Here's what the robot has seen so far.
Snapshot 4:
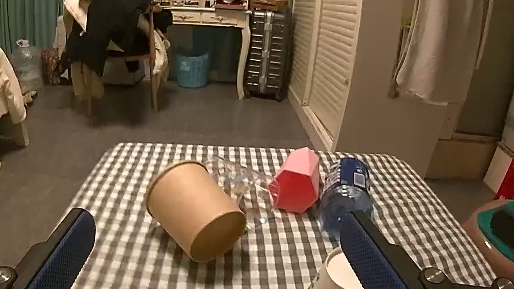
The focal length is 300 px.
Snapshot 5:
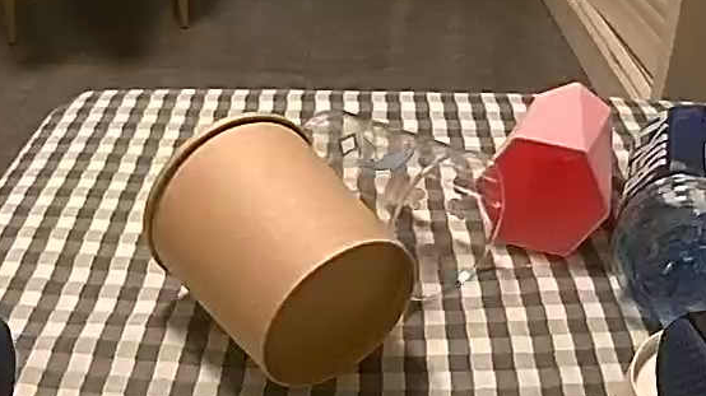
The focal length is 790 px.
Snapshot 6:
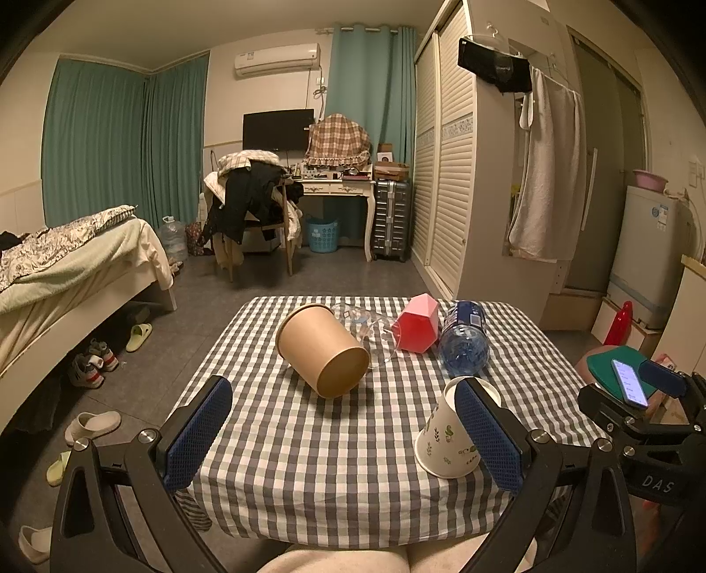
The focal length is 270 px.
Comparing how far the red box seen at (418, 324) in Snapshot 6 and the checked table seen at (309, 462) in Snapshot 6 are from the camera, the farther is the red box.
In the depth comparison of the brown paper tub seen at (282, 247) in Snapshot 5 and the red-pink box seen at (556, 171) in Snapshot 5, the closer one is the brown paper tub.
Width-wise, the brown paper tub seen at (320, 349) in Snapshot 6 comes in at 7.5 cm.
